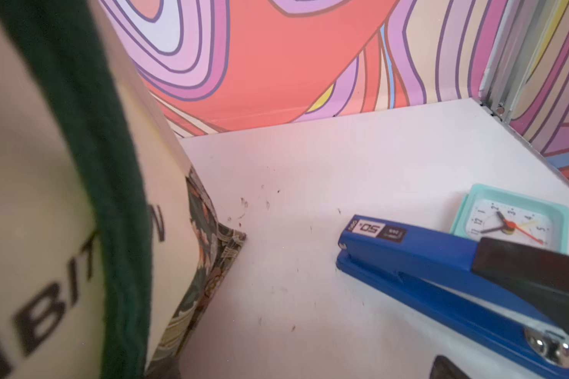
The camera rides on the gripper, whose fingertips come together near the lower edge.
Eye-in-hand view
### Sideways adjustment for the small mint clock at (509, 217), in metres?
I'd say 0.153 m right.

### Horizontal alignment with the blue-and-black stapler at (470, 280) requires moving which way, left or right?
I'm going with right.

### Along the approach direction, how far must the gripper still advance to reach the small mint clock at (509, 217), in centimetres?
Around 11.9 cm to go.

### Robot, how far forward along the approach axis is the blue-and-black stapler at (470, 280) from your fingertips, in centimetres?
5.1 cm ahead.

